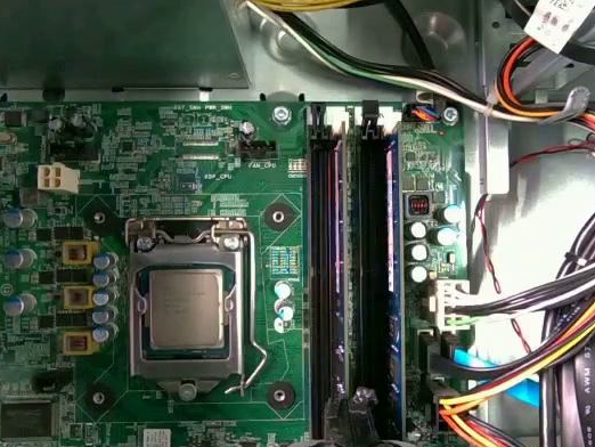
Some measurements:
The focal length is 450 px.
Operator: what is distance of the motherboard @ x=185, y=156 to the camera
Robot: Roughly 19.6 cm
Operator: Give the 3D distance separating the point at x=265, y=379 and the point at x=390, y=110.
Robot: Roughly 12.6 cm
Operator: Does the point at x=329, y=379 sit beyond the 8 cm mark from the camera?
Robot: Yes
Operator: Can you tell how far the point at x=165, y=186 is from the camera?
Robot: Roughly 19.5 cm
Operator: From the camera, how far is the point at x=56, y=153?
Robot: Roughly 19.1 cm
